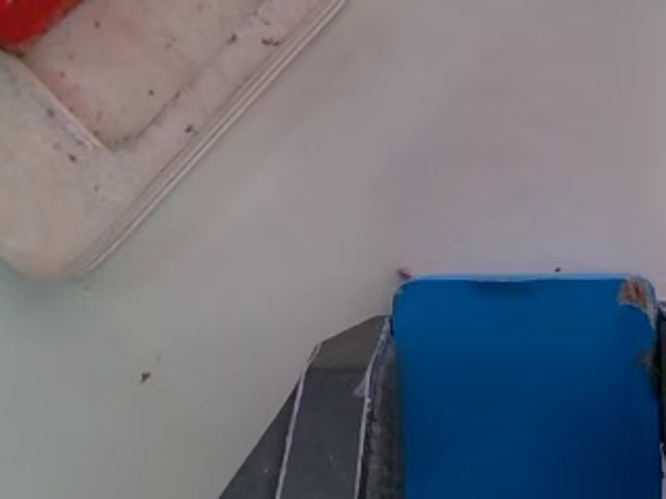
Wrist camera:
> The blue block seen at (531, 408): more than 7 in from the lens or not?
no
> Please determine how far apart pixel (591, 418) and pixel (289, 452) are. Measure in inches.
roughly 1.4 in
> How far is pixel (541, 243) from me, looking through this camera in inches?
roughly 4.0 in
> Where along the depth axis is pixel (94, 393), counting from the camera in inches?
roughly 4.5 in
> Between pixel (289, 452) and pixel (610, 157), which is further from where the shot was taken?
pixel (610, 157)
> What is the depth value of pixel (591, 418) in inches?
roughly 3.5 in
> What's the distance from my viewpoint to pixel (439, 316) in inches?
roughly 3.7 in
